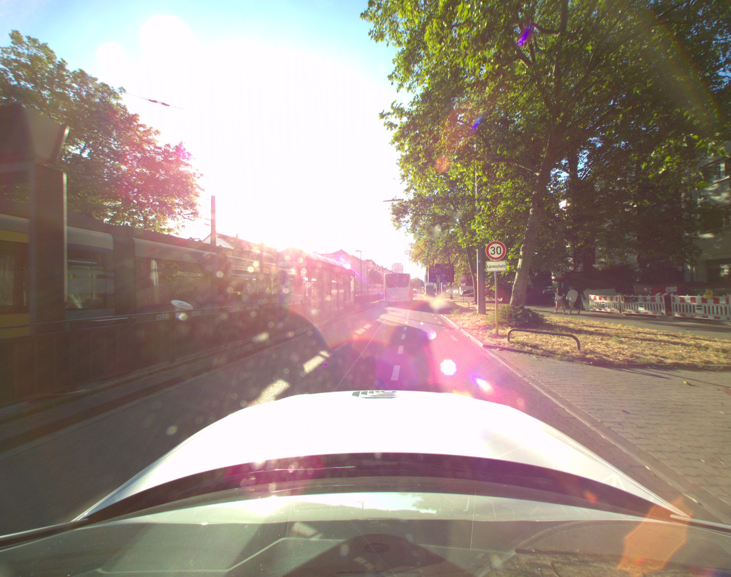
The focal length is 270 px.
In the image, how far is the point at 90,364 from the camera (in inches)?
148

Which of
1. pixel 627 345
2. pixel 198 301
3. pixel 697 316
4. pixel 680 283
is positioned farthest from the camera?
pixel 680 283

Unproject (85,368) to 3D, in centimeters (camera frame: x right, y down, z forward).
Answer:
(-384, 109, 368)

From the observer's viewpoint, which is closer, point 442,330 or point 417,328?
point 442,330

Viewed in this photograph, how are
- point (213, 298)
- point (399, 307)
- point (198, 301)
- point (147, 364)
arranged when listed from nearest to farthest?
point (147, 364)
point (198, 301)
point (213, 298)
point (399, 307)

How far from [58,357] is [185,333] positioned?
191 cm

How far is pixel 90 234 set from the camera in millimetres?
6044

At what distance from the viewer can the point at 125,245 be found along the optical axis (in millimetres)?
6733

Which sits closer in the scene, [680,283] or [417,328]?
[417,328]

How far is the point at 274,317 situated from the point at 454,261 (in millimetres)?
32943

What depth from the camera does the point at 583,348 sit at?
20.0 ft

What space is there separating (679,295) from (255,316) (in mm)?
19377

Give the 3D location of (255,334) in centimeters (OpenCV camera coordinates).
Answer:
(-310, 126, 737)

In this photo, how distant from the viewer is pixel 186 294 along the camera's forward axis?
27.8ft

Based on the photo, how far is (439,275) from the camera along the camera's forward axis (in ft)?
136

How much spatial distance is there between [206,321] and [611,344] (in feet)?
30.4

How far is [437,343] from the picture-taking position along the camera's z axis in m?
7.83

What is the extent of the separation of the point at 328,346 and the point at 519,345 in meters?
4.82

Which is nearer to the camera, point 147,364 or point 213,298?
point 147,364

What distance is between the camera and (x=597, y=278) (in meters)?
18.2

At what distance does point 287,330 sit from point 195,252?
12.6ft

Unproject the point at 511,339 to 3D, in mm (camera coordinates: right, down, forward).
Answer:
(3748, 1387, 7266)

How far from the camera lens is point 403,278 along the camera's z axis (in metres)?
25.0
